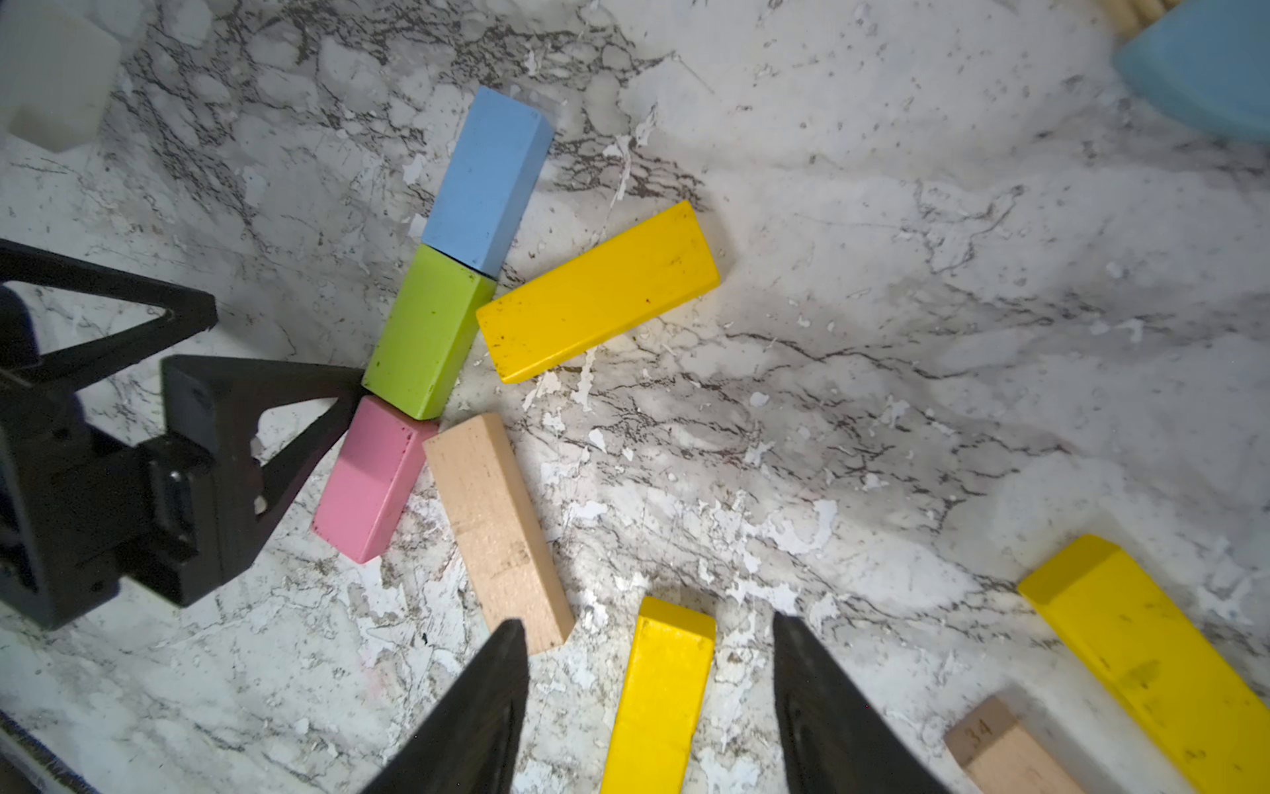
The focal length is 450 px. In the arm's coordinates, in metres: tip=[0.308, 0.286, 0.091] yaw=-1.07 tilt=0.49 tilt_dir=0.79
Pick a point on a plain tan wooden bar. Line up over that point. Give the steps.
Plain tan wooden bar: pixel (473, 467)
Spot straight below the gripper: (672, 530)
Gap right in the image ≈ -0.079 m
Gap up in the image ≈ 0.023 m
Image right, in the arm's axes = (cos(yaw), sin(yaw)) = (cos(-1.07), sin(-1.07)) = (0.480, -0.877)
Image up, in the arm's axes = (-sin(yaw), cos(yaw)) = (0.877, 0.480)
Move = gap right × image right + gap up × image up = -0.079 × (0.480, -0.877) + 0.023 × (0.877, 0.480) = (-0.018, 0.080) m
Goal = tip + move = (0.308, 0.286) + (-0.018, 0.080) = (0.290, 0.366) m
Length of the move = √((-0.018)² + 0.080²) = 0.082 m
Lined up already (within 0.02 m)? 0.082 ≥ 0.02, so no
